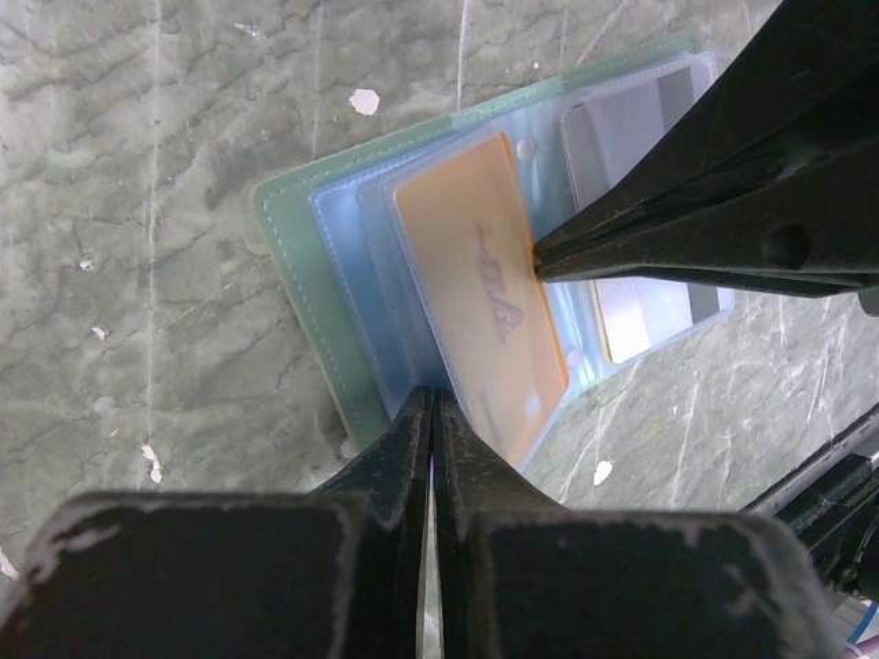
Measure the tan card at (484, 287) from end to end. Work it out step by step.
True size ≈ 9.3 cm
Endpoints: (449, 161), (530, 448)
Size in the image = √((530 − 449)² + (448 − 161)²) = 298 px
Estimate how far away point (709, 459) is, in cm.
24.5
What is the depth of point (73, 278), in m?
0.116
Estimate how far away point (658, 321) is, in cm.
19.0
